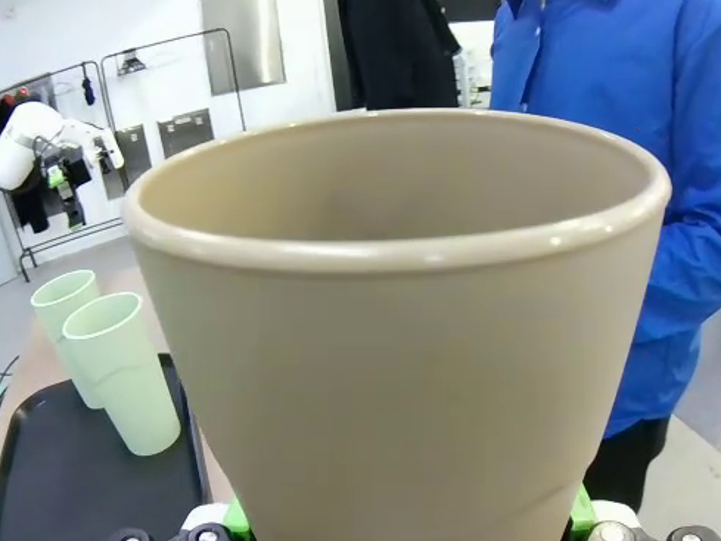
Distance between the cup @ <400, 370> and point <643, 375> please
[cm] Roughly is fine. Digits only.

61

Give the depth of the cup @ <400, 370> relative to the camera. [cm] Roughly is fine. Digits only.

5

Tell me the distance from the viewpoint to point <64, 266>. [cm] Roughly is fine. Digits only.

377

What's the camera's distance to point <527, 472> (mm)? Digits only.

66

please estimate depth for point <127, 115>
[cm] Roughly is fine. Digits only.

374

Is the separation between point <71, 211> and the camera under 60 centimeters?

No.

